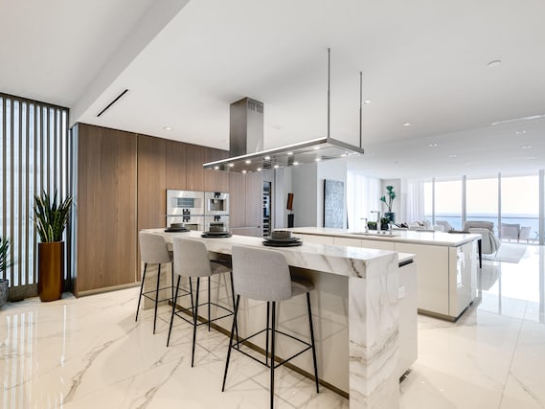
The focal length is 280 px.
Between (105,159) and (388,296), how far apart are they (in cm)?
409

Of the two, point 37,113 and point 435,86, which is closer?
point 435,86

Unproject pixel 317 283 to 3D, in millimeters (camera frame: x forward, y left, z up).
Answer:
(2022, -317, -556)

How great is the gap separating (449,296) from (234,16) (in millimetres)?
3242

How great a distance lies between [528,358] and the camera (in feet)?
7.69

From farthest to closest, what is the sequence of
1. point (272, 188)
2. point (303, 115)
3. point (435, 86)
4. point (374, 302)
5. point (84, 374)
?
1. point (272, 188)
2. point (303, 115)
3. point (435, 86)
4. point (84, 374)
5. point (374, 302)

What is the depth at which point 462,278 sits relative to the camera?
3168 millimetres

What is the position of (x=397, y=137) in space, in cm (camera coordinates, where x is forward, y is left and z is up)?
(484, -210, 113)

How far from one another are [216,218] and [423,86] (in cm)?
361

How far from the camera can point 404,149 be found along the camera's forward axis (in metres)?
6.45

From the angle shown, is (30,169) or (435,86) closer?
(435,86)

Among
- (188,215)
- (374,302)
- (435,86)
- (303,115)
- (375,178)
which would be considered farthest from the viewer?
(375,178)

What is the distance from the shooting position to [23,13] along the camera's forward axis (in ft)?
7.06

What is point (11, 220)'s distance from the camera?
11.9ft

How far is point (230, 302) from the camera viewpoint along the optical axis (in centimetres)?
268

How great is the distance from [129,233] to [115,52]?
8.50ft

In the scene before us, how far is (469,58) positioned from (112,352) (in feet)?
12.4

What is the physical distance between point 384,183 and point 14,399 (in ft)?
46.8

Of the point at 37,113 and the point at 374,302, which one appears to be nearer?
the point at 374,302

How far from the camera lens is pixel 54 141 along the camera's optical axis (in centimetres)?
400

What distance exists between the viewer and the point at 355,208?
11.5m

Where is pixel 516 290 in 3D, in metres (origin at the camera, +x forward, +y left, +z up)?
(4.22, -3.53, -1.25)

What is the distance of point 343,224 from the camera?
811 centimetres
